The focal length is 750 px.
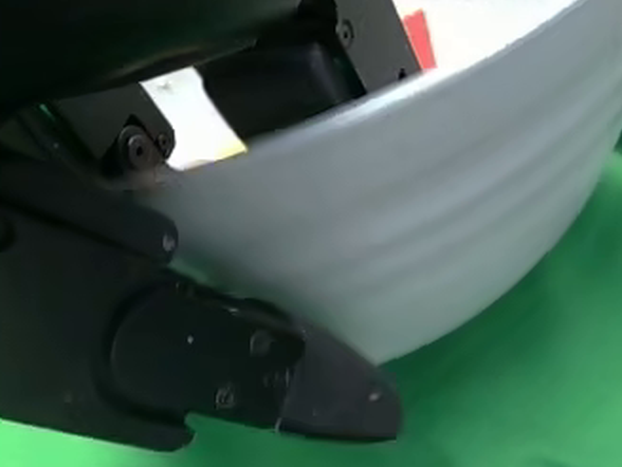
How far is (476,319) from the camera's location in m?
0.204

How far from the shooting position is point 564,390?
0.179 meters

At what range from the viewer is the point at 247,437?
191mm

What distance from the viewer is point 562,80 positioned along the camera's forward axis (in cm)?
12.8

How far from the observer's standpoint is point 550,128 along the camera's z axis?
0.132 meters

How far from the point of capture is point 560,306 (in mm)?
197

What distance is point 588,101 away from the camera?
0.442 feet
